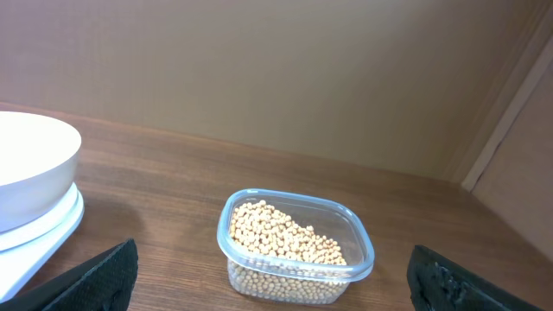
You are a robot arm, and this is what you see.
Which way, up or down in its own camera frame, should the end effector shift to point directly at the container seen at (271, 277)?
Direction: down.
State the distance between the gripper fingertips and the scale seen at (29, 242).
0.292 metres from the fingertips.
Find: distance between gripper tips and the bowl seen at (39, 138).
0.370 metres from the fingertips.
how far ahead along the gripper direction is the container seen at (271, 277)
I'd say 0.119 metres.
